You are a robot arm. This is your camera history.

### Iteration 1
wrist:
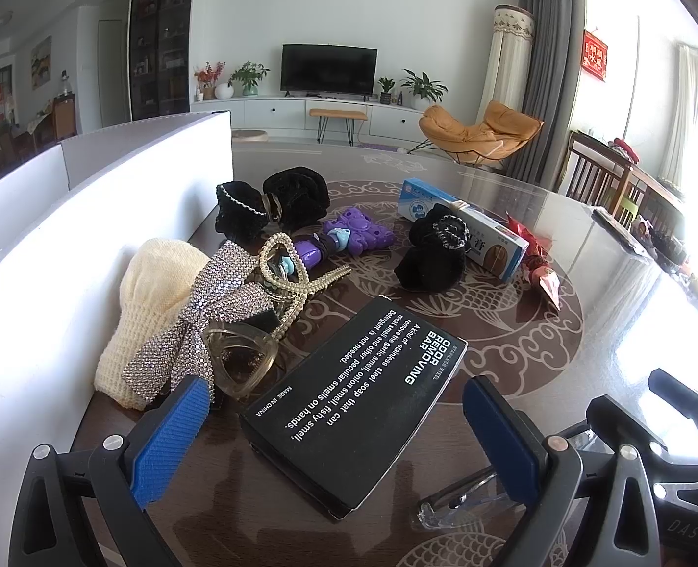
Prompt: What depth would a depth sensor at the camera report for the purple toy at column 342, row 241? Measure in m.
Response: 0.250 m

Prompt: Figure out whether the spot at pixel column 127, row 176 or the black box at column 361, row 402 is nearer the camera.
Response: the black box at column 361, row 402

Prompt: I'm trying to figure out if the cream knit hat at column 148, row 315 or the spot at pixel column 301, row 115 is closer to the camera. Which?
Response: the cream knit hat at column 148, row 315

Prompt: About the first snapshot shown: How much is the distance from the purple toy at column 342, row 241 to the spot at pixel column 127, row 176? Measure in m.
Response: 0.174 m


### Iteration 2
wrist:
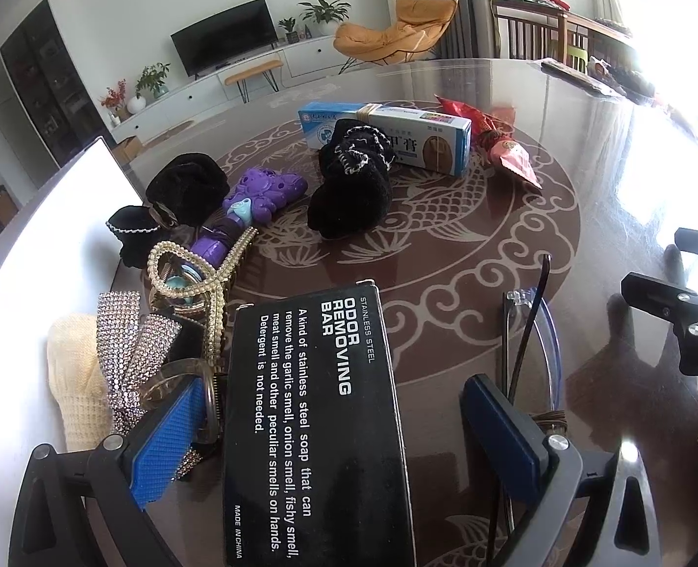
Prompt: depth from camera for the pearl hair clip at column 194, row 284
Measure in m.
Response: 0.142 m

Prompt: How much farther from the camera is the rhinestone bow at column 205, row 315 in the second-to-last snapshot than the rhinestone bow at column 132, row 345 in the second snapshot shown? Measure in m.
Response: 0.027 m

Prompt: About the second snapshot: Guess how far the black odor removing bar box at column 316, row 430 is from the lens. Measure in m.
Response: 0.084 m


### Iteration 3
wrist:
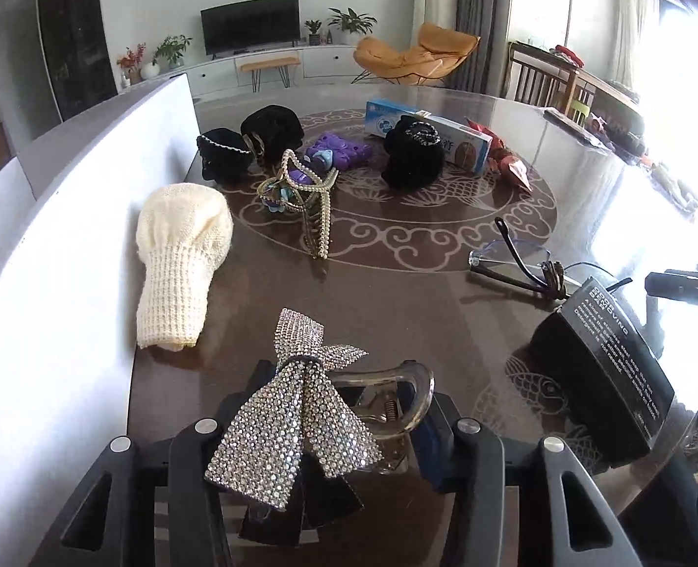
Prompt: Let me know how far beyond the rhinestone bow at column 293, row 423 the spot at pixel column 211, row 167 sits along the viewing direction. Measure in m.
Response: 0.169 m

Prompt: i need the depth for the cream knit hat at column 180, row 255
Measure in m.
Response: 0.148 m


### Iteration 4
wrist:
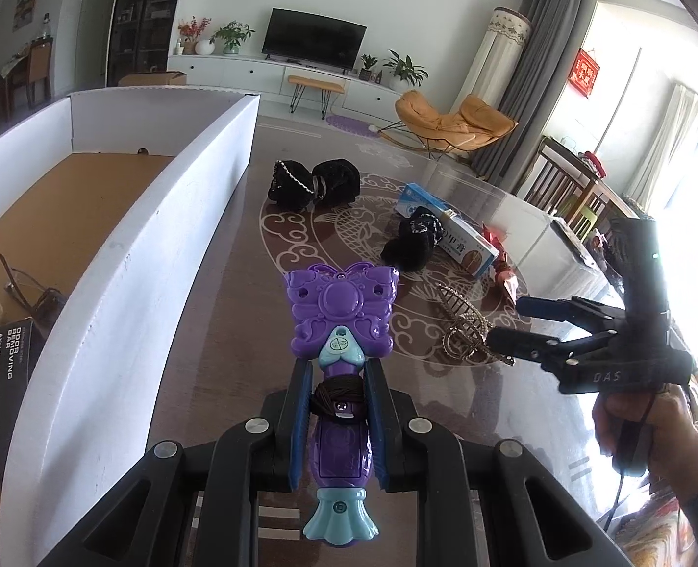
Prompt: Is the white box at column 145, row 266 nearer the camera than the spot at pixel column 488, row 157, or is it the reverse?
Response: the white box at column 145, row 266


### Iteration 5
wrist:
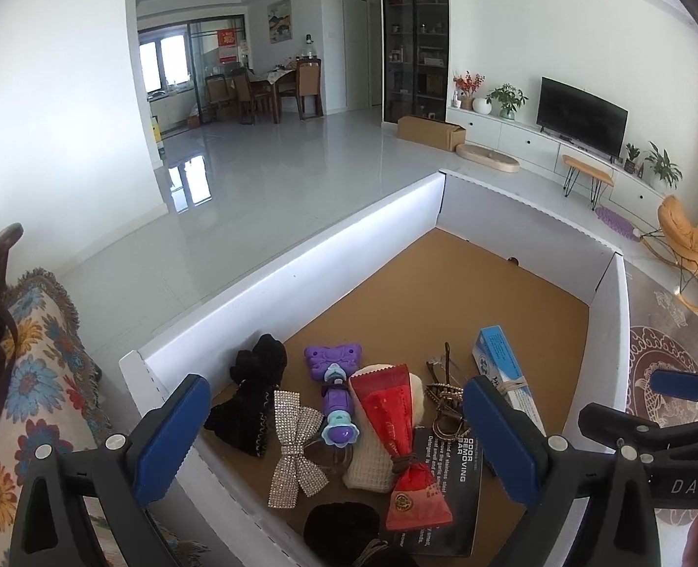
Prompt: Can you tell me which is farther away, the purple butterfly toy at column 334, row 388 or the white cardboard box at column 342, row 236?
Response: the white cardboard box

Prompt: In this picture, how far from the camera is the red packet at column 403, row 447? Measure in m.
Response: 0.174 m

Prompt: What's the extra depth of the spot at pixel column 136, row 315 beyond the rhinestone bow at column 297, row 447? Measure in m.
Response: 0.853 m

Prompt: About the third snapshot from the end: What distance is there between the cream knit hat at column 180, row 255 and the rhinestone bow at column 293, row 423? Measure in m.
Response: 0.121 m

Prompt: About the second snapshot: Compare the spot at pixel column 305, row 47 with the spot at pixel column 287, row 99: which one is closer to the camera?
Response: the spot at pixel column 287, row 99

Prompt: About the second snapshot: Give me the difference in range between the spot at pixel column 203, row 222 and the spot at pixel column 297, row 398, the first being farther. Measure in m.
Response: 0.134 m

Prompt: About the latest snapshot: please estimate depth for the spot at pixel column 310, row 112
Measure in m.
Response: 3.838 m

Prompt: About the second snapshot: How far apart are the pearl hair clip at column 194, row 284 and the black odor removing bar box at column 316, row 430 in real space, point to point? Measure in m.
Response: 0.101 m

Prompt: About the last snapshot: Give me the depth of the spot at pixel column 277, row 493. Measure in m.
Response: 0.160 m

